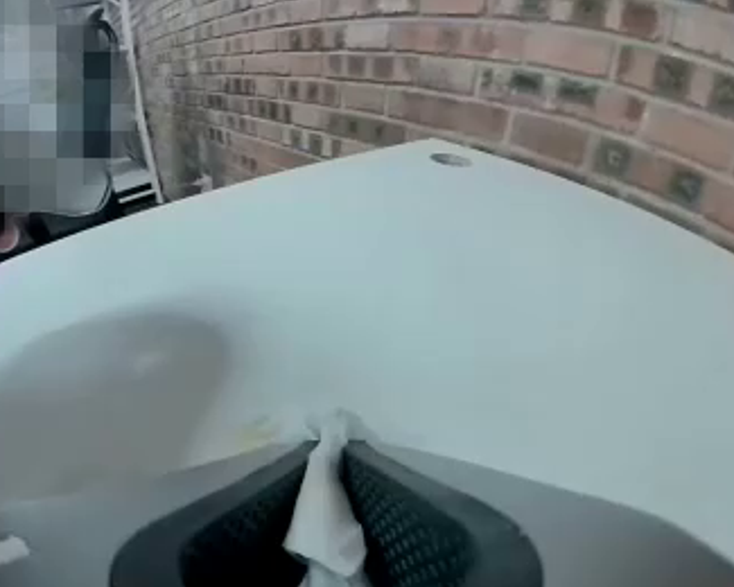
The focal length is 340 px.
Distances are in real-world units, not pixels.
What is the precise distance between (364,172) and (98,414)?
340mm

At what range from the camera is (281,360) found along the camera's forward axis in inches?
6.26

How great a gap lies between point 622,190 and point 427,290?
0.376m

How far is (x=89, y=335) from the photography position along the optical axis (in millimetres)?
156

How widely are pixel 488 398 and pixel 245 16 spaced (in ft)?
3.533

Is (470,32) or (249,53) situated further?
(249,53)

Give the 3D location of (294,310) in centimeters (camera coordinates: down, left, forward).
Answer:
(1.0, 4.0, 18.8)

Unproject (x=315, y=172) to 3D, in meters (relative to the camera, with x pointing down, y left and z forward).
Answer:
(-0.137, 0.058, 0.368)

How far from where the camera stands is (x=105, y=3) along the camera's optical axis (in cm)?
128.7

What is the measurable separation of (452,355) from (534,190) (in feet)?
0.977

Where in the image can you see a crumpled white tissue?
(310, 579)

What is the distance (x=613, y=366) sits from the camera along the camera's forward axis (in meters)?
0.168

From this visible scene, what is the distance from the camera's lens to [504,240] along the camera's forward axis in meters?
0.271

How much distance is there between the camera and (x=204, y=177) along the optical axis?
1.356m

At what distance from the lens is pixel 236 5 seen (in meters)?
0.743

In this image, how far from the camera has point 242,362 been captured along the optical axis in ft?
0.511

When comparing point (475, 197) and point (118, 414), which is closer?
point (118, 414)

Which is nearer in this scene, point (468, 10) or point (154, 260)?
point (154, 260)
